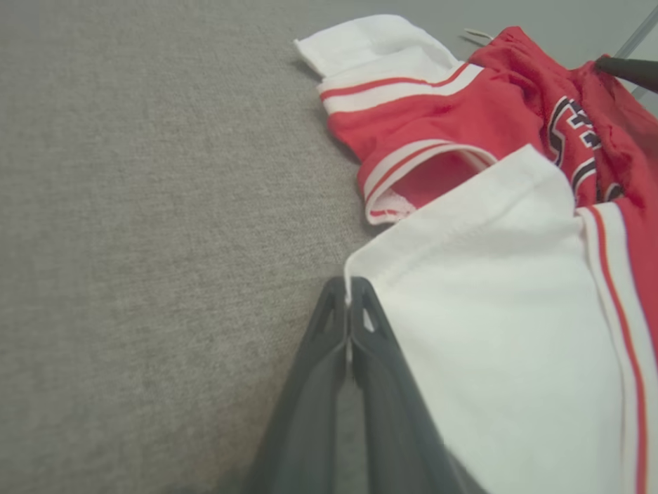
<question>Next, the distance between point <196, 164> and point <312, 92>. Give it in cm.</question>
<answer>Approximately 8.0 centimeters.</answer>
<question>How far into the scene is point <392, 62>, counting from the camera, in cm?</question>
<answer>Approximately 17.6 centimeters.</answer>
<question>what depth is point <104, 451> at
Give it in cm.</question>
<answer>Approximately 7.9 centimeters.</answer>
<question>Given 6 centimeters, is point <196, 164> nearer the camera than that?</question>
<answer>No.</answer>
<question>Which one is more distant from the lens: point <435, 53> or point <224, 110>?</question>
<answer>Point <435, 53>.</answer>
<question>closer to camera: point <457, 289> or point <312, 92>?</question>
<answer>Point <457, 289>.</answer>
